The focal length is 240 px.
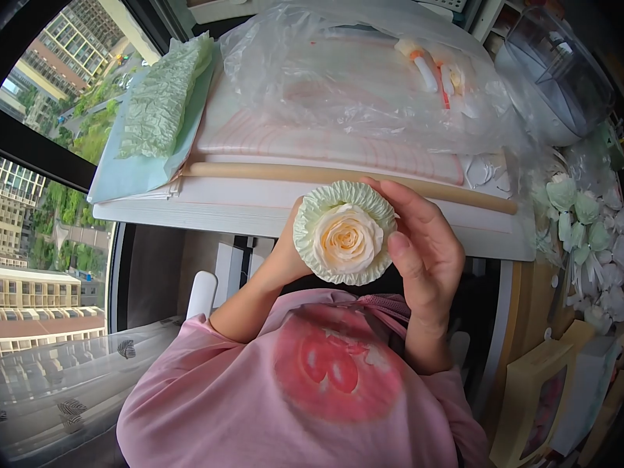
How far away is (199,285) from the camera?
0.43 metres

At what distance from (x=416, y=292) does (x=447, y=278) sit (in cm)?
3.0

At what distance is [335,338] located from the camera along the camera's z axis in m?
0.27

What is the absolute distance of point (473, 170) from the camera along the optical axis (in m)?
0.29

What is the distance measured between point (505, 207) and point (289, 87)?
0.37 m

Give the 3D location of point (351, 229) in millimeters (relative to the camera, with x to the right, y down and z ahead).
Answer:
(26, -3, 156)

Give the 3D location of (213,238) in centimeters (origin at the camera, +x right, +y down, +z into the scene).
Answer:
(-48.3, 2.0, 111.0)

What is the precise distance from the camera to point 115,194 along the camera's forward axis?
1.010ft

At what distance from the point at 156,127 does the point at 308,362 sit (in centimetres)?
39.0

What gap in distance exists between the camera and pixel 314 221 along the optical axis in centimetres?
15.6

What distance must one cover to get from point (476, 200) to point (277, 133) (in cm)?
28.5

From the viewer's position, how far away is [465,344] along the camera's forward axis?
1.270 ft

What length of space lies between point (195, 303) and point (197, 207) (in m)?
0.23

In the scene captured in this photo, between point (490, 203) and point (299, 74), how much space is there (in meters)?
0.34

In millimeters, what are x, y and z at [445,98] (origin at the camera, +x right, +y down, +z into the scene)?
(229, -230, 314)

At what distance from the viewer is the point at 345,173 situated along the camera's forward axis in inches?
11.29

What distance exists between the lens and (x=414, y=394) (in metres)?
0.20

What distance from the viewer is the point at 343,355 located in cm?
24.7
